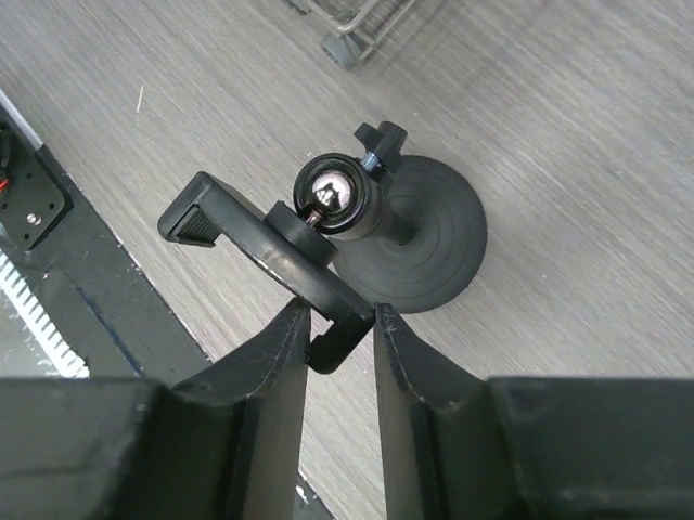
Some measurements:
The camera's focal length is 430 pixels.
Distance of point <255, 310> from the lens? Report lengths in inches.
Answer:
13.3
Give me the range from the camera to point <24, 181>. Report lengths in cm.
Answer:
39.3
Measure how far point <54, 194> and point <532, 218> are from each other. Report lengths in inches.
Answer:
16.0
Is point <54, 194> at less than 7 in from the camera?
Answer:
nope
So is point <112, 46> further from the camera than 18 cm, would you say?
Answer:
yep
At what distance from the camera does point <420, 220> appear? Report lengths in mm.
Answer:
297
